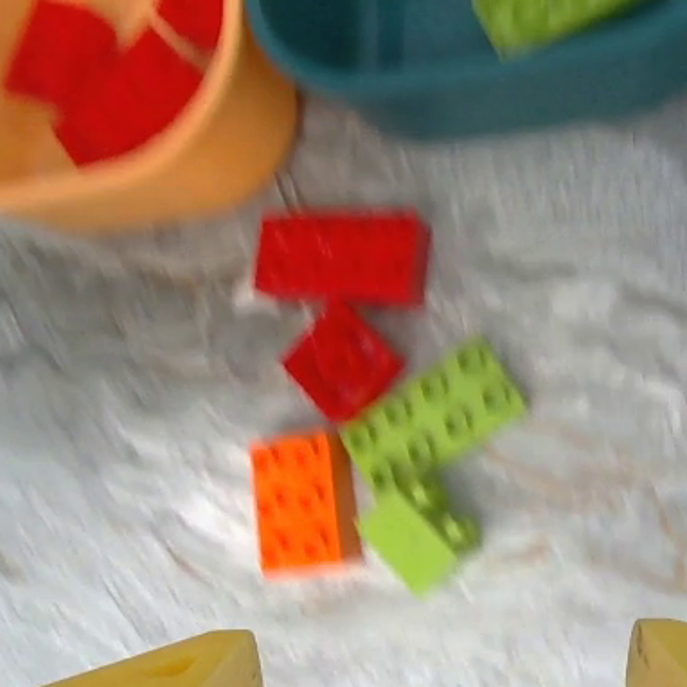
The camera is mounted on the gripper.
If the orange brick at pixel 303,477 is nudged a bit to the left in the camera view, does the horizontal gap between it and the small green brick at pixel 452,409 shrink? no
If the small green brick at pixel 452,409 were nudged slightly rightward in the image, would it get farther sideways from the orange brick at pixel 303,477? yes
